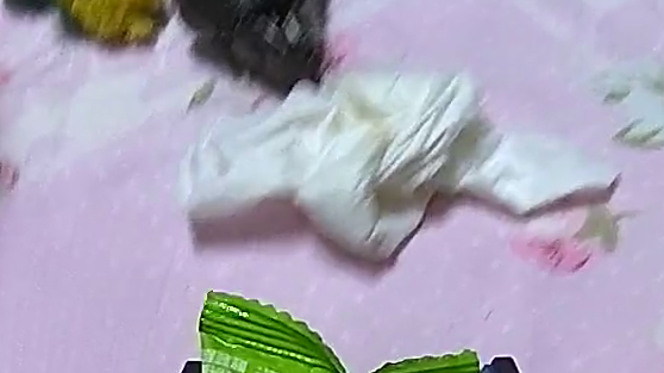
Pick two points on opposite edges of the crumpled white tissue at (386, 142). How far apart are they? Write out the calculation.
Physical size: about 3.6 cm
Edges: (366, 73), (414, 233)
Apparent size = sqrt((414 - 366)^2 + (233 - 73)^2) = 167 px
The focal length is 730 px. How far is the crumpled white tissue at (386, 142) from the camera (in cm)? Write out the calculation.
Depth = focal length * physical size / apparent size = 730 * 3.6 / 167 = 15.7 cm
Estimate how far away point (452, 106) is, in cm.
15.1
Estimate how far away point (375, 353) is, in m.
0.144
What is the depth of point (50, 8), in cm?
21.9
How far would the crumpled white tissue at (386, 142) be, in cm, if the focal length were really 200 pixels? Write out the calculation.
Depth = focal length * physical size / apparent size = 200 * 3.6 / 167 = 4.3 cm
